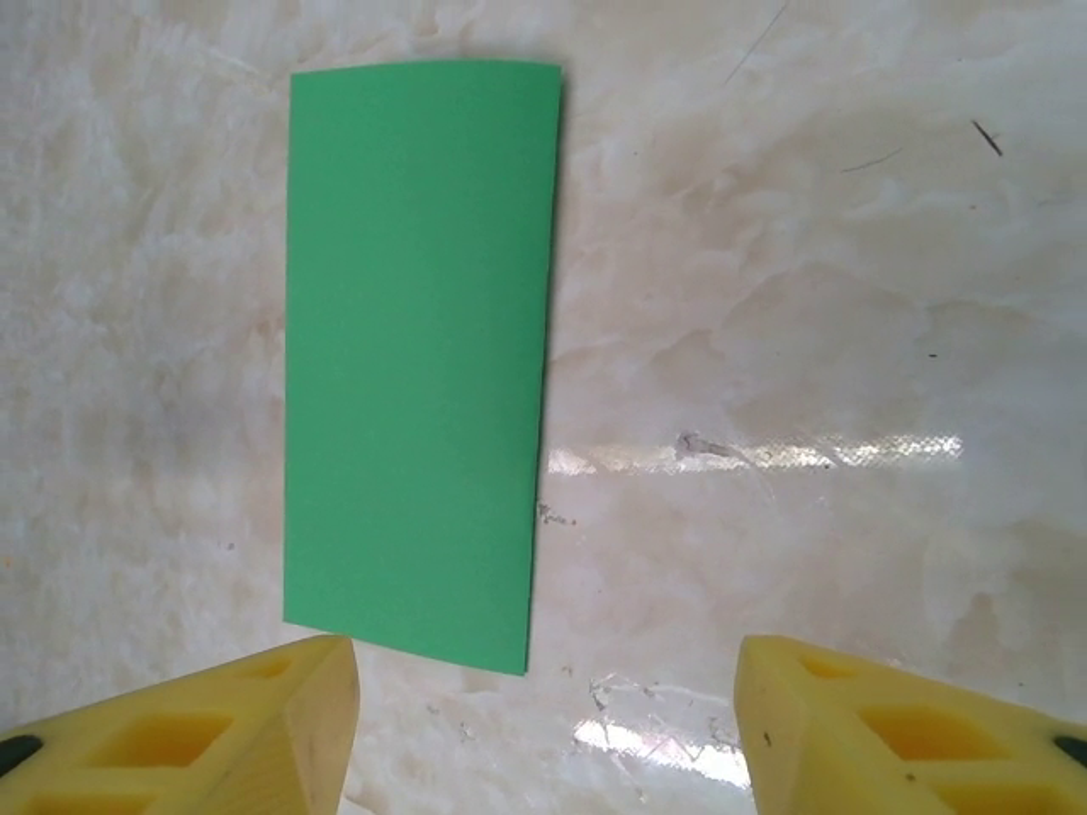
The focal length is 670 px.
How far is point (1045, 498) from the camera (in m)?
0.137
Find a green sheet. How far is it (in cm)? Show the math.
Location: (420, 165)
Opposite edges: (392, 645), (427, 64)
Span in the image = √((427 - 392)² + (645 - 64)²) = 582 px
True span ≈ 20.0 cm
Distance = focal length × true span / span in the image = 670 × 20.0 / 582 = 23.0 cm
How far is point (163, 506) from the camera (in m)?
0.338
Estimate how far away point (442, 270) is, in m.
0.222
